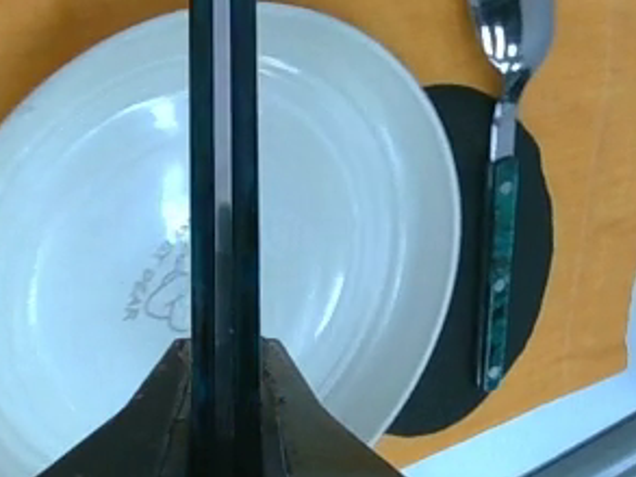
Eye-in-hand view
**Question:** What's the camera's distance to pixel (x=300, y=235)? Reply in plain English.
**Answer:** Maybe 31.1 centimetres.

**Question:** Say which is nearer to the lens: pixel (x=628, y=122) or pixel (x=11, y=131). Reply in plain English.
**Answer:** It's pixel (x=11, y=131).

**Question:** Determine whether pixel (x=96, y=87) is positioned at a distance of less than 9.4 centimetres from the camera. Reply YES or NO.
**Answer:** NO

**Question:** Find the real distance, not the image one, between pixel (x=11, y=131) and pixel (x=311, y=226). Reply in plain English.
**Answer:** 12.6 centimetres or so.

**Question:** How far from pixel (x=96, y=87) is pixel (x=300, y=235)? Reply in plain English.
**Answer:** Somewhere around 10.3 centimetres.

